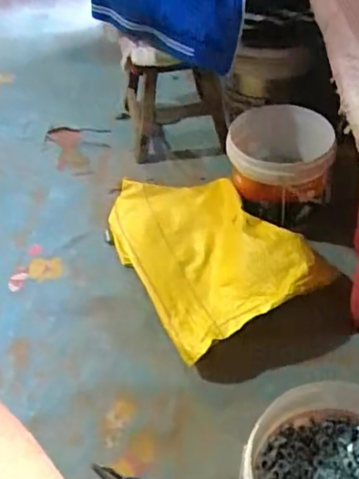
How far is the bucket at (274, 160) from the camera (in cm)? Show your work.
Endpoints: (225, 151), (336, 151)
Actual span: about 22.4 cm
Apparent span = 336 - 225 = 111 px
Focal length: about 550 px
Depth = focal length * actual span / apparent span = 550 * 22.4 / 111 = 111.0 cm
